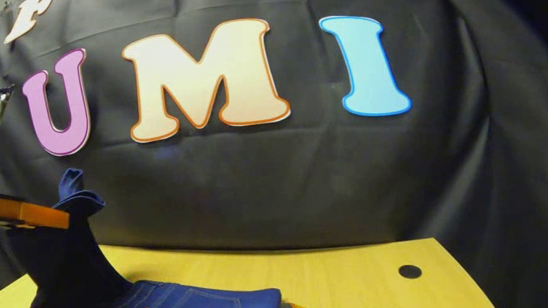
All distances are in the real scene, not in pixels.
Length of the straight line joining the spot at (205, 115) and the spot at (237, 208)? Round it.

That's roughly 0.26 meters.

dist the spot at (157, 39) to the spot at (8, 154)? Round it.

About 0.71 meters, straight-line.

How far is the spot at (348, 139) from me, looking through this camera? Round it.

Estimated at 0.56 meters.

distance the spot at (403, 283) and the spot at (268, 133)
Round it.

It comes to 0.46 meters.

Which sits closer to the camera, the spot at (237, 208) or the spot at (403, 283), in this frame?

The spot at (403, 283) is closer to the camera.

